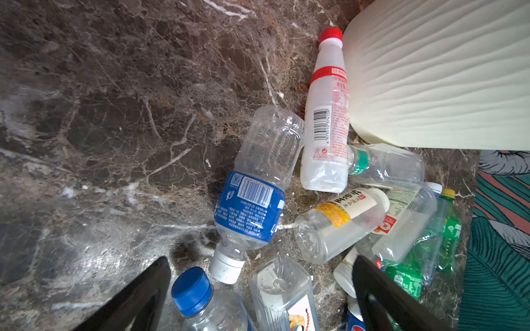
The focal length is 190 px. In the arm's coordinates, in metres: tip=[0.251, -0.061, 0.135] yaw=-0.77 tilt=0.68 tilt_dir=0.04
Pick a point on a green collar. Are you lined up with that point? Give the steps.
Green collar: at (361, 162)
Spot straight below the gripper: (216, 221)
Offset right in the image ≈ 0.199 m
Offset up in the image ≈ 0.049 m
Image right, in the arm's axes = (cos(yaw), sin(yaw)) = (cos(-0.77), sin(-0.77)) = (0.718, -0.696)
Image up, in the arm's axes = (-sin(yaw), cos(yaw)) = (0.696, 0.718)
Move = offset right × image right + offset up × image up = 0.199 × (0.718, -0.696) + 0.049 × (0.696, 0.718) = (0.177, -0.103) m
Target = tip + move = (0.251, -0.061) + (0.177, -0.103) = (0.428, -0.164) m
Length of the move = √(0.177² + (-0.103)²) = 0.205 m
Lined up (within 0.02 m)? 0.205 ≥ 0.02, so no
